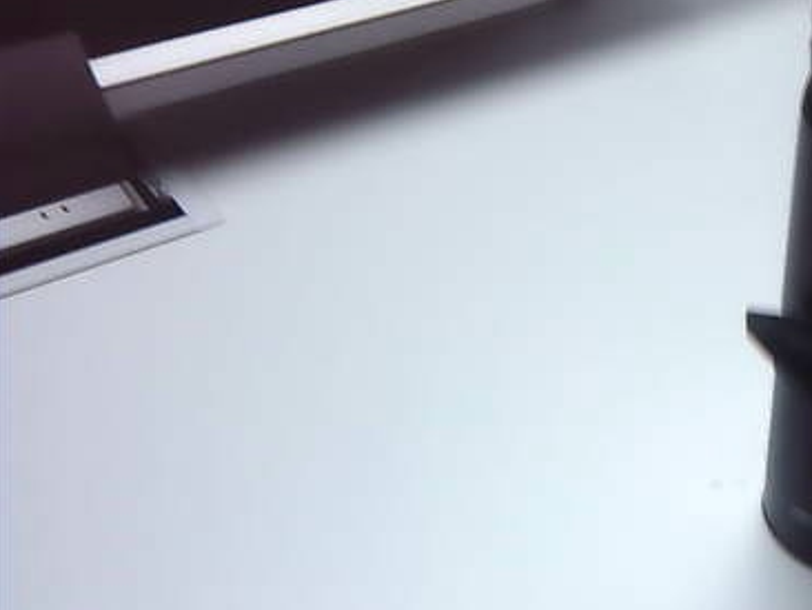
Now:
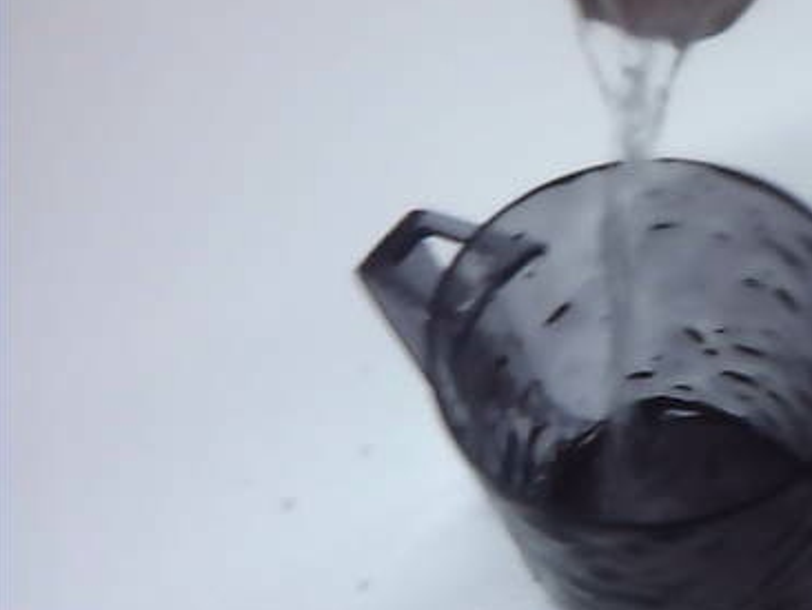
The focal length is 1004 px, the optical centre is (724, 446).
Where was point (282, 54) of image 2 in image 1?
out of view
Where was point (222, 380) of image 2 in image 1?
out of view
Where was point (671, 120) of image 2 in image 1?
[211, 537]
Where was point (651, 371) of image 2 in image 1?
out of view
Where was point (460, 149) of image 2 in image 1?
out of view
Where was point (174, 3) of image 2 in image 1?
out of view
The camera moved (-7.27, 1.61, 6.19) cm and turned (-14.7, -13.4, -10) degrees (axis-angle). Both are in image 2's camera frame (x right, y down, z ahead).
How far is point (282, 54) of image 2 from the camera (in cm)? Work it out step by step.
In image 1: out of view, so can't triangulate
Depth ≈ 34.4 cm
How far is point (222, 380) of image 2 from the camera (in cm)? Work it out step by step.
In image 1: out of view, so can't triangulate
Depth ≈ 28.3 cm
